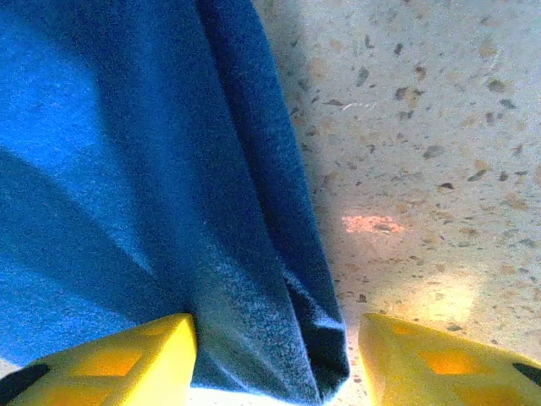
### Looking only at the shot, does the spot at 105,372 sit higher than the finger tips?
no

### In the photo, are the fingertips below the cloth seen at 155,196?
yes

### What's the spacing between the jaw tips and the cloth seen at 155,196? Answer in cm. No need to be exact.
approximately 5 cm

